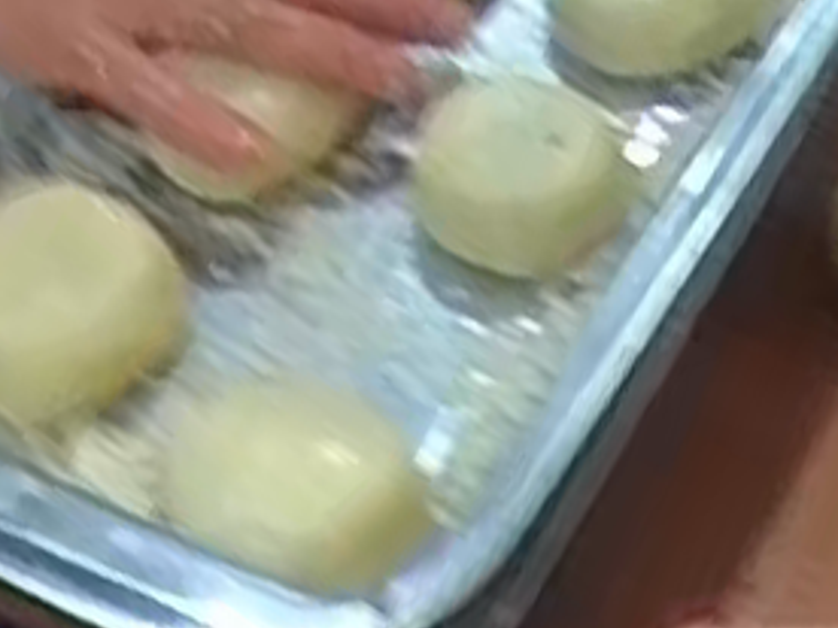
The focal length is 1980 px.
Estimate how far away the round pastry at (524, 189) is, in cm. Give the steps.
Edges: (412, 175), (637, 175)
True size ≈ 5.7 cm
Apparent size = 637 − 412 = 225 px
Depth = focal length × true size ÷ apparent size = 1980 × 5.7 ÷ 225 = 50.2 cm
